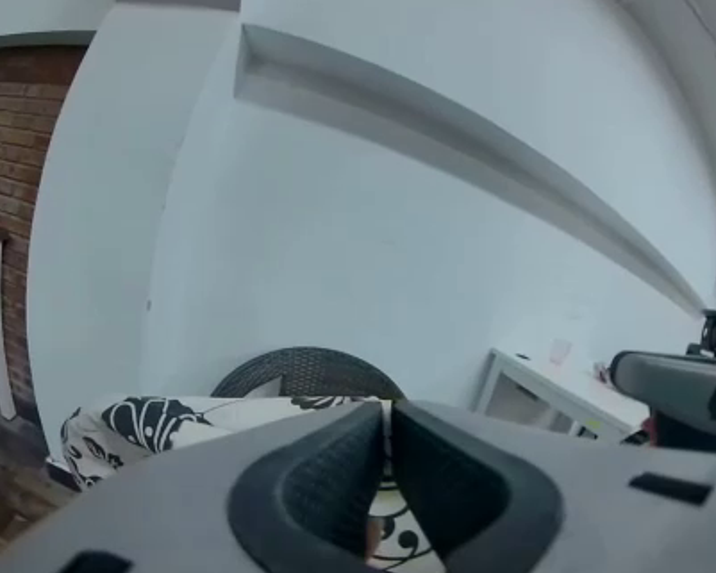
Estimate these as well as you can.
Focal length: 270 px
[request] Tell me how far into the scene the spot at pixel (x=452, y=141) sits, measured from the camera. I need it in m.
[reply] 0.809 meters, roughly.
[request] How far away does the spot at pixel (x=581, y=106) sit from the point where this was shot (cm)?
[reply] Approximately 72.3 centimeters.
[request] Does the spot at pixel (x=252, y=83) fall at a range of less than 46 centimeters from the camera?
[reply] No.
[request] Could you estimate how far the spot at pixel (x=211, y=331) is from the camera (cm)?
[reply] 76.2 centimeters from the camera.
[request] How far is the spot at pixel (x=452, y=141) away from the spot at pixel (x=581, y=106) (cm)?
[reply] ~60.8 centimeters
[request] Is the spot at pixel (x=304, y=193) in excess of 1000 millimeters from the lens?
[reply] No.
